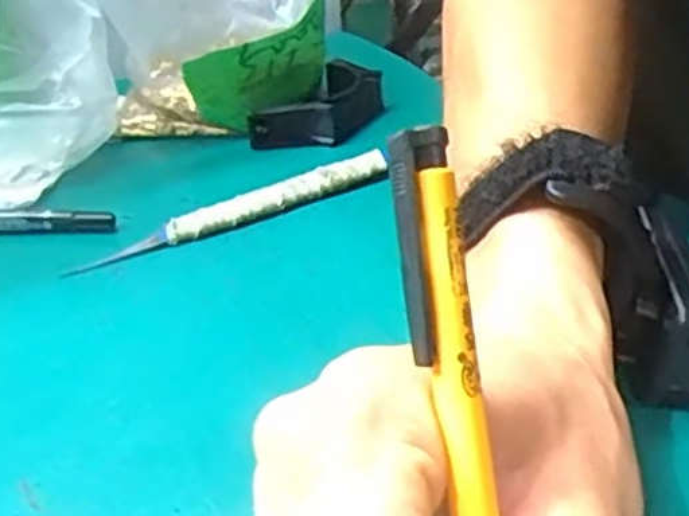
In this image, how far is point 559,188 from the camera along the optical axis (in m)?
0.23

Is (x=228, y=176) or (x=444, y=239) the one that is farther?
(x=228, y=176)

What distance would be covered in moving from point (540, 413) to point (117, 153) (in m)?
0.32

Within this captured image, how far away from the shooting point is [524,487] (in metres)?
0.16

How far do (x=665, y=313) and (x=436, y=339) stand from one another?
12.5 centimetres

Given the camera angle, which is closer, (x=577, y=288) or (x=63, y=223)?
(x=577, y=288)

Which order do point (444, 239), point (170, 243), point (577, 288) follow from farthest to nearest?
point (170, 243) > point (577, 288) > point (444, 239)

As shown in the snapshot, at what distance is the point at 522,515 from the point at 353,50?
48.8 cm

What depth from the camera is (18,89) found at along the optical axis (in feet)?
1.27

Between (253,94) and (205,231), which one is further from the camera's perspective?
(253,94)

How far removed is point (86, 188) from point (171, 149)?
0.06 meters

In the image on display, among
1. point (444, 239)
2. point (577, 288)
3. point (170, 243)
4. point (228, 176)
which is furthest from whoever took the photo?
point (228, 176)

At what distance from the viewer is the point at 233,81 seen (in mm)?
448

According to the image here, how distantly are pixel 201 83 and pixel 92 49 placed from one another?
0.06m

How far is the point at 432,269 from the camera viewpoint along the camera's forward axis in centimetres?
15.2

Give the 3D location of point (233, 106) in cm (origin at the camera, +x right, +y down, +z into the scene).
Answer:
(-5.9, -8.0, 44.9)

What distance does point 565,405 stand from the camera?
17.5 cm

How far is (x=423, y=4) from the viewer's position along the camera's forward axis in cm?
188.9

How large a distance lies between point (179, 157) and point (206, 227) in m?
0.09

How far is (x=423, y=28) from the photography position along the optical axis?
74.83 inches

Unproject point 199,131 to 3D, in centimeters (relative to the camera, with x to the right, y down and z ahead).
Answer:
(-7.7, -6.8, 45.3)

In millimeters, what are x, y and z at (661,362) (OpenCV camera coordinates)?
(92, 30, 247)

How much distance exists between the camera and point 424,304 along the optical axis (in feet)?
0.50
